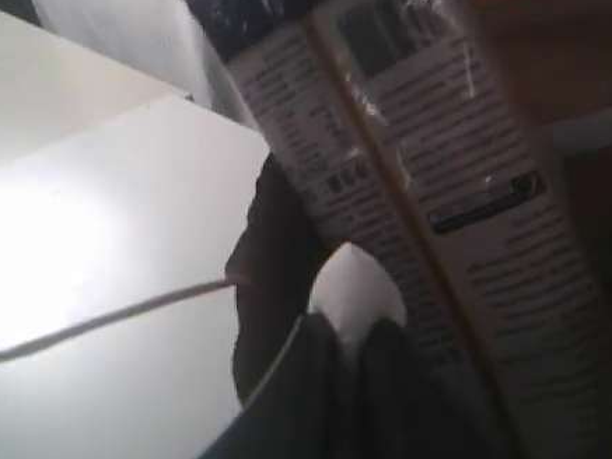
The spot at pixel (555,235) sits 20.5cm from the camera.
The image puts the spot at pixel (23,2) at a depth of 241.4cm.
The spot at pixel (279,69) lies at a distance from the spot at pixel (196,298) of about 43.3cm.
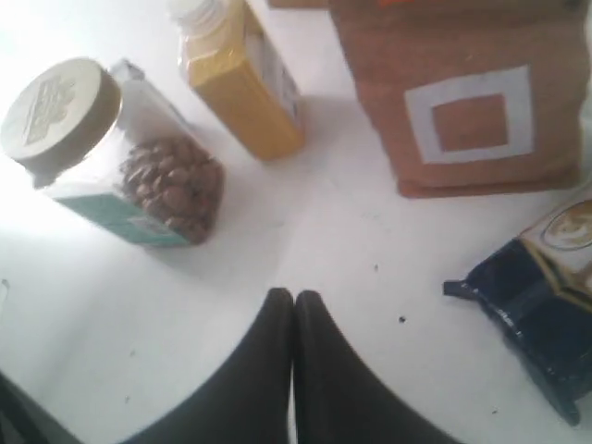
The spot at pixel (480,314) sits 29.5cm from the camera.
The image puts the spot at pixel (362,159) at a depth of 39.0cm.
The spot at pixel (156,245) lies at a distance from the spot at pixel (362,72) of about 25.8cm.
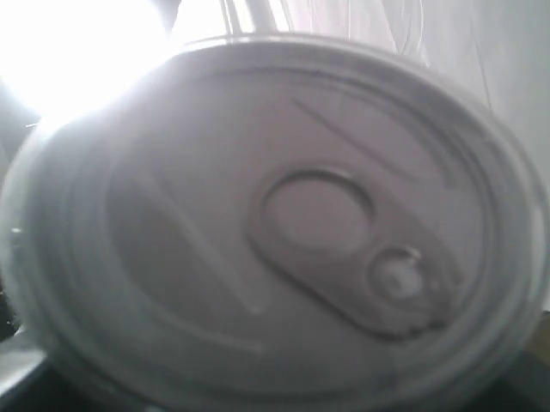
The spot at pixel (528,61) sits 37.5cm from the camera.
The image puts the spot at pixel (418,45) at a depth of 49.0cm.
The spot at pixel (533,160) lies at a distance from the spot at pixel (418,45) of about 18.3cm.
